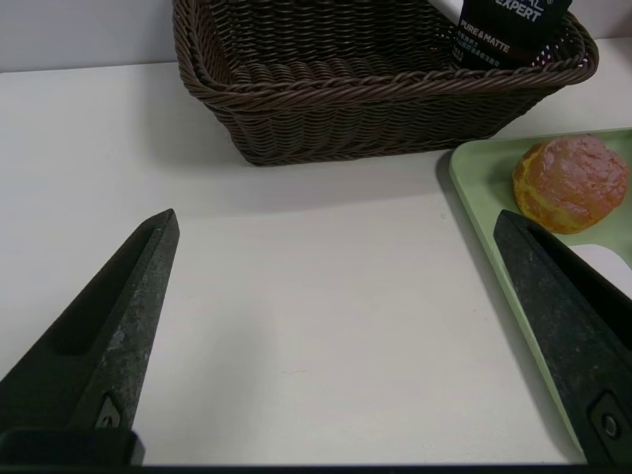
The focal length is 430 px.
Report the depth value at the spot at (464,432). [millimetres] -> Approx. 248mm.
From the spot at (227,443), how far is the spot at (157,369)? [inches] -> Approx. 2.5in.
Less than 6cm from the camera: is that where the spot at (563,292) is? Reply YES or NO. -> NO.
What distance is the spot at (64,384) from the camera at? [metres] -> Approx. 0.065m.
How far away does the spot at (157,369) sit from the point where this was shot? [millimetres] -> Approx. 257mm.
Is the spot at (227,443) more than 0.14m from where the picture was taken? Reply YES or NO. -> YES.
